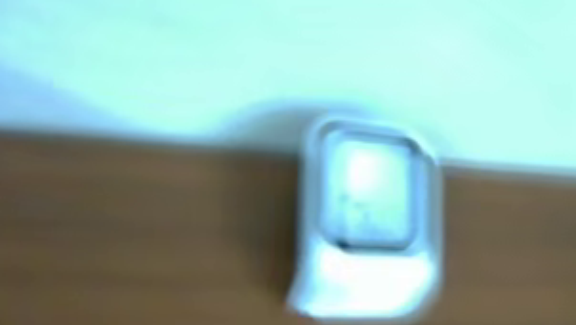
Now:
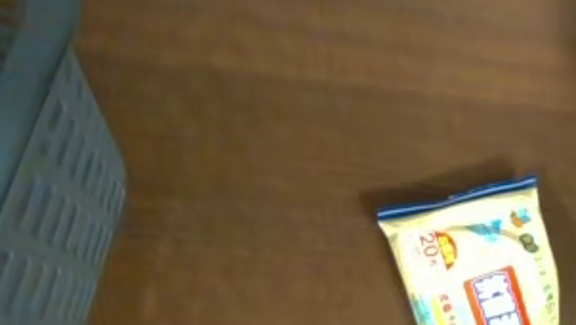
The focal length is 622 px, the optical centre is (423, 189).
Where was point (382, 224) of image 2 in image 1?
out of view
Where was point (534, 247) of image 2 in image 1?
out of view
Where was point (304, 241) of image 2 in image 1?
out of view
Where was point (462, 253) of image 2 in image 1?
out of view
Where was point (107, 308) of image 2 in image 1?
out of view
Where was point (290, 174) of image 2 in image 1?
out of view
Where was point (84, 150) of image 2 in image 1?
out of view
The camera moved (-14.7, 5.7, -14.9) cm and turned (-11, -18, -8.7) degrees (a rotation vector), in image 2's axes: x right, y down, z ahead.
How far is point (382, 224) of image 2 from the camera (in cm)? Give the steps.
In image 1: out of view, so can't triangulate
Depth ≈ 50.8 cm
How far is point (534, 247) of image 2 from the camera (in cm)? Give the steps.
In image 1: out of view, so can't triangulate
Depth ≈ 50.0 cm
